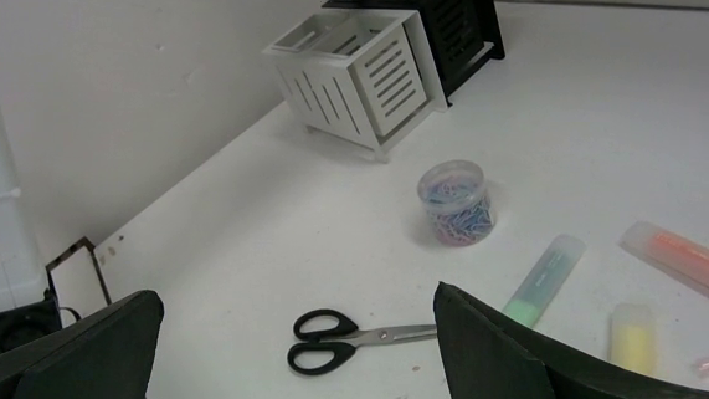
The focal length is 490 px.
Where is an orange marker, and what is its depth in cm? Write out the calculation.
Position in the image: (671, 249)
Edge pixels: (663, 271), (682, 237)
Span in pixels = sqrt((682 - 663)^2 + (271 - 237)^2) = 39 px
True span ≈ 2.8 cm
Distance from the camera = focal length * true span / span in pixels = 490 * 2.8 / 39 = 35.2 cm
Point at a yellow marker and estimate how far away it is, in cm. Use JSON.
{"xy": [630, 336], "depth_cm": 31.5}
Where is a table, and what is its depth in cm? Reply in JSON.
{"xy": [288, 220], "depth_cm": 58.2}
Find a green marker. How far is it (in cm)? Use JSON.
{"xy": [545, 276], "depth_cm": 36.9}
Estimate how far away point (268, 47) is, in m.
0.630
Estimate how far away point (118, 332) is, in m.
0.117
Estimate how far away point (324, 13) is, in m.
0.630
